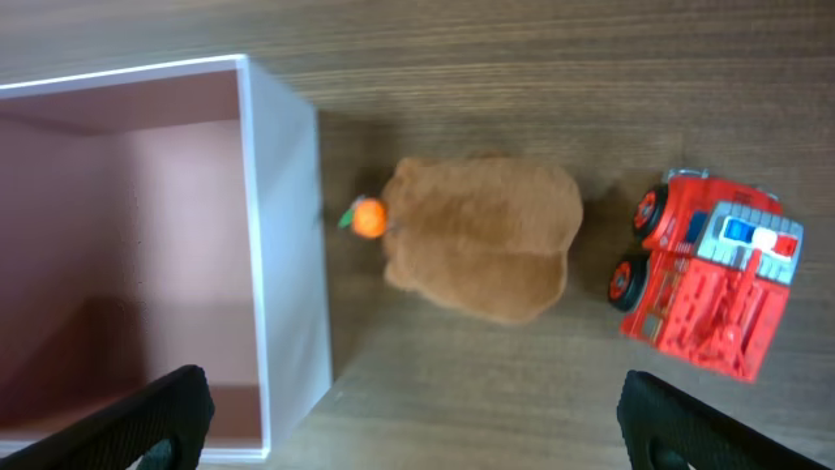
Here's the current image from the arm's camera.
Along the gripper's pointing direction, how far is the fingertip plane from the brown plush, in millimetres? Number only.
107
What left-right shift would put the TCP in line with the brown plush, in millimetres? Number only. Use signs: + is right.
+32
